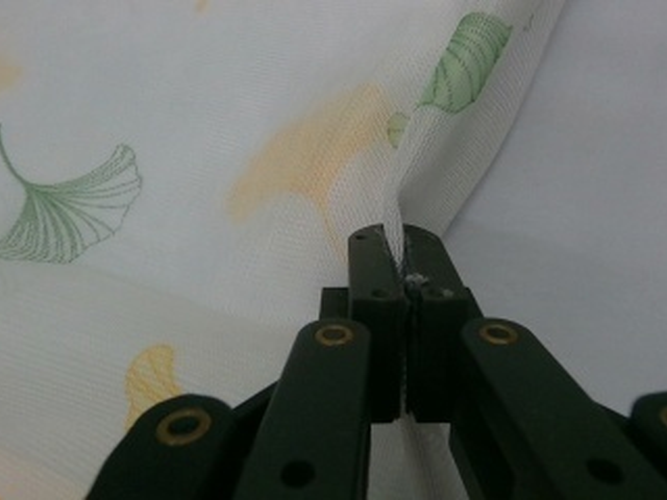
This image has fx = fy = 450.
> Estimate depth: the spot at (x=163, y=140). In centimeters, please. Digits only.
17.7
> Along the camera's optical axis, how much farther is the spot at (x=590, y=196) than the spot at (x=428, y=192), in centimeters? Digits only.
2.2
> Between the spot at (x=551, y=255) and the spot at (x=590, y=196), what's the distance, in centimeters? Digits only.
2.3
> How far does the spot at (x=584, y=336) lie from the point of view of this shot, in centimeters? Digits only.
12.8
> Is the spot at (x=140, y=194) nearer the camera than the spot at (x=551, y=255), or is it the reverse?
spot at (x=551, y=255)
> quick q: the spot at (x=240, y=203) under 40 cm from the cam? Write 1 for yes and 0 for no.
1
